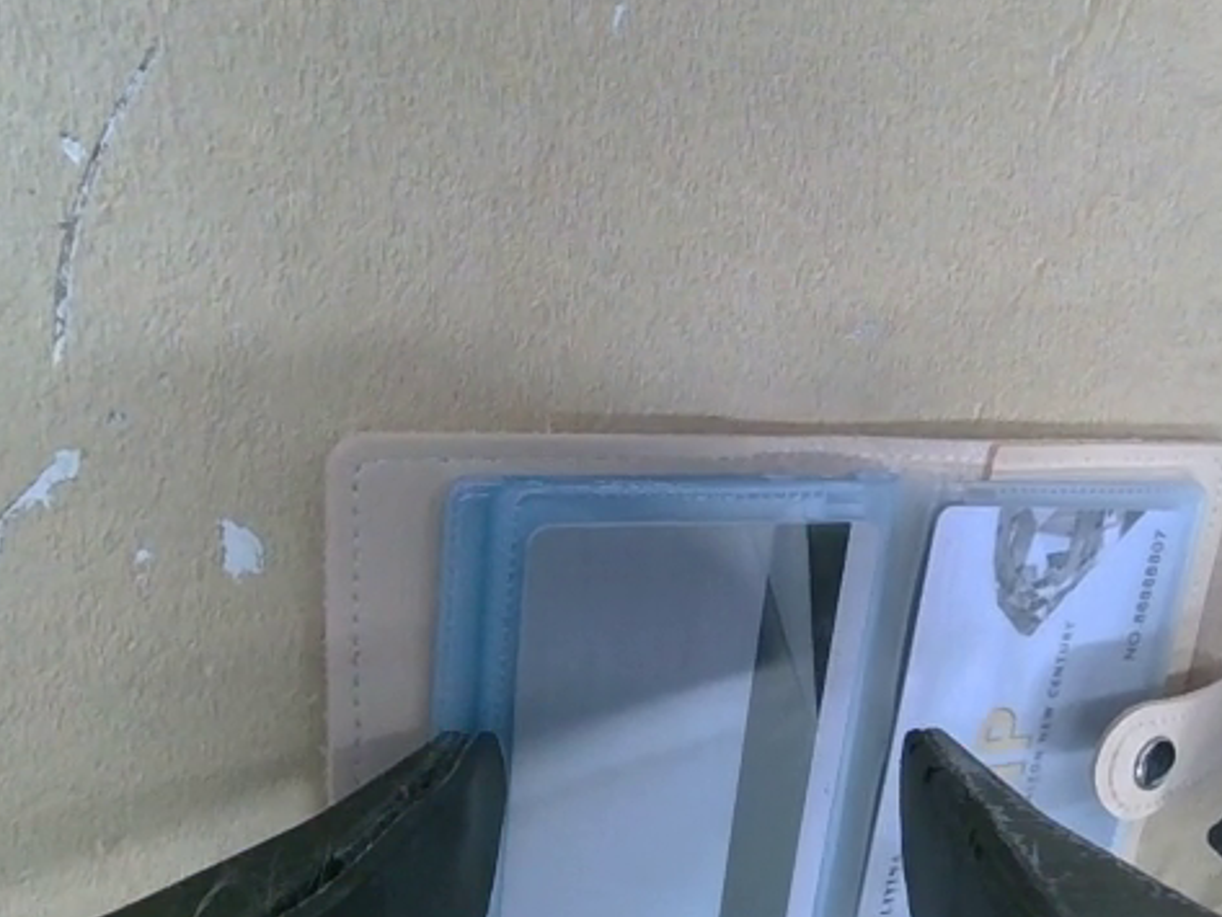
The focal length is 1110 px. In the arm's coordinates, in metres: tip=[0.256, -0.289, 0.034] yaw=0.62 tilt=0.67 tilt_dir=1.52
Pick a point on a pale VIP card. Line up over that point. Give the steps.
Pale VIP card: pixel (1039, 649)
Going straight down, the gripper lands at: (652, 707)
Gap right in the picture ≈ 0.071 m
Gap up in the picture ≈ -0.003 m
Picture right, in the arm's axes = (cos(yaw), sin(yaw)) = (cos(0.62), sin(0.62)) = (0.814, 0.581)
Picture up, in the arm's axes = (-sin(yaw), cos(yaw)) = (-0.581, 0.814)
Move = gap right · picture right + gap up · picture up = 0.071 · (0.814, 0.581) + (-0.003) · (-0.581, 0.814) = (0.060, 0.039) m
Target = tip + move = (0.256, -0.289) + (0.060, 0.039) = (0.316, -0.250) m
Length of the move = √(0.060² + 0.039²) = 0.072 m
Lined up to begin with (within 0.02 m)? 0.072 ≥ 0.02, so no
